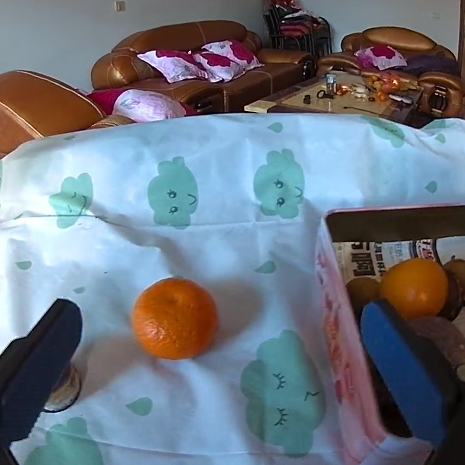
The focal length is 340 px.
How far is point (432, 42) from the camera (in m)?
2.92
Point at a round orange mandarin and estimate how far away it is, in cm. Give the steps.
Position in the image: (173, 317)
Endpoints: (130, 318), (218, 318)
Span in the image = 218 − 130 = 88 px
True span ≈ 4.6 cm
Depth = focal length × true span ÷ span in the image = 340 × 4.6 ÷ 88 = 17.8 cm
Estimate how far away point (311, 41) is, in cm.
355.2
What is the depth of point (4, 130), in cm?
101.5
